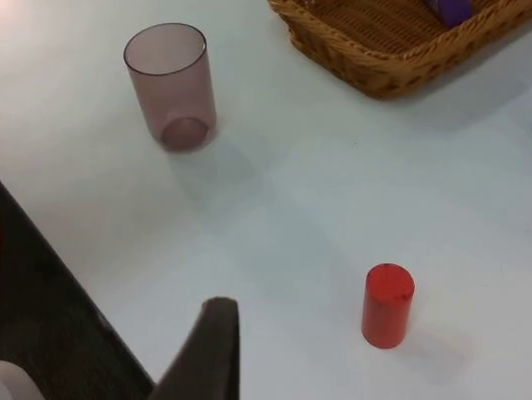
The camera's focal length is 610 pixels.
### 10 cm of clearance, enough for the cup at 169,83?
yes

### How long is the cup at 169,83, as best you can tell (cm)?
~11.2 cm

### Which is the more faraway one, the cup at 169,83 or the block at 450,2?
the block

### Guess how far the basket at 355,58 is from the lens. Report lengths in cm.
~52.1 cm

